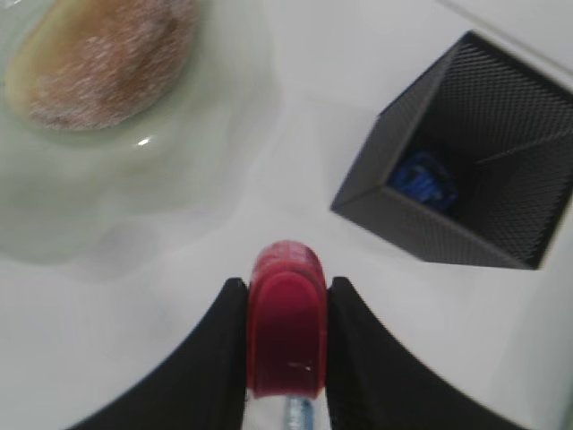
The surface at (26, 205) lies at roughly 25.3 centimetres from the camera.
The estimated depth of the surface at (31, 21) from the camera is 26.0 centimetres.
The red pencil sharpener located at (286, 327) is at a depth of 10.3 centimetres.
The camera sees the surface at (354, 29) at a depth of 28.2 centimetres.
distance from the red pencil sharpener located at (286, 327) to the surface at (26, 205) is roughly 21.3 centimetres
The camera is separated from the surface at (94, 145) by 25.5 centimetres.
